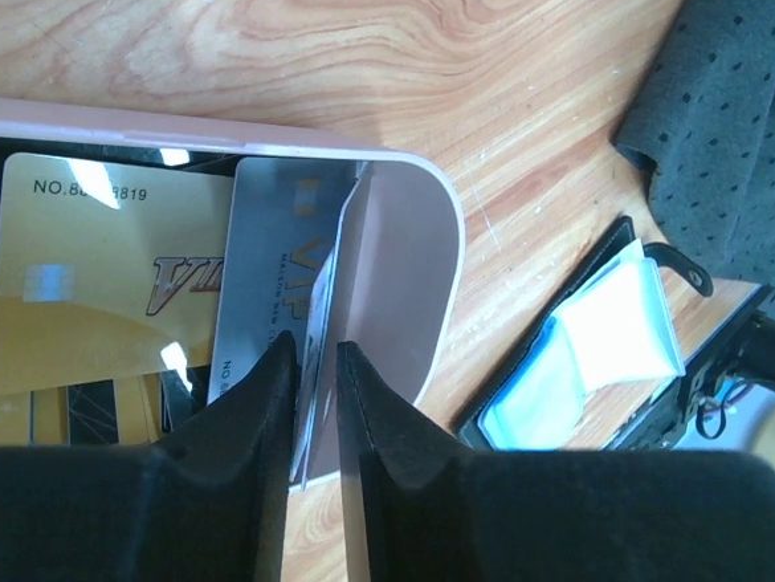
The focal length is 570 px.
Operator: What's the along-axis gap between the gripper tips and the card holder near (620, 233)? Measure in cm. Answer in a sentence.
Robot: Only counting the approach direction, the card holder near (620, 233) is forward of the fingertip plane by 14.2 centimeters.
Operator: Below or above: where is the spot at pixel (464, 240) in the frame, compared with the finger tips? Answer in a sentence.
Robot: The spot at pixel (464, 240) appears above the finger tips in the frame.
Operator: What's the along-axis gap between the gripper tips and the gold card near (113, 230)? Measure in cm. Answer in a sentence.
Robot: Only counting the approach direction, the gold card near (113, 230) is forward of the fingertip plane by 1.0 centimeters.
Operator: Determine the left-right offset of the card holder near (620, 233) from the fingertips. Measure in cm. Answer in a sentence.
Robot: Relative to the jaws, the side-to-side position of the card holder near (620, 233) is 16.6 centimeters to the right.
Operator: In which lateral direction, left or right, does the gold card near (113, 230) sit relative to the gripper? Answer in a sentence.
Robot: With respect to the fingers, the gold card near (113, 230) is located on the left.
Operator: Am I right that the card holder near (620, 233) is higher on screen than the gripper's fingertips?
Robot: Yes.
